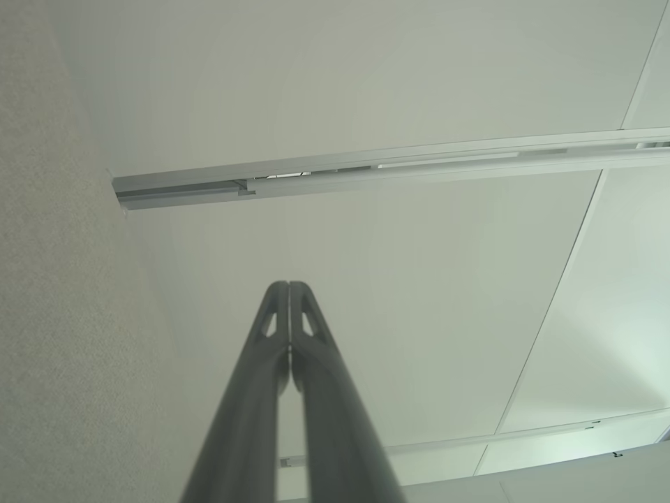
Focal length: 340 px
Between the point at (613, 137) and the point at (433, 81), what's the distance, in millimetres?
349 mm.
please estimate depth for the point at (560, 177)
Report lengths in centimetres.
72.6 cm.
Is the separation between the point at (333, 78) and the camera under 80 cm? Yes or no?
Yes.
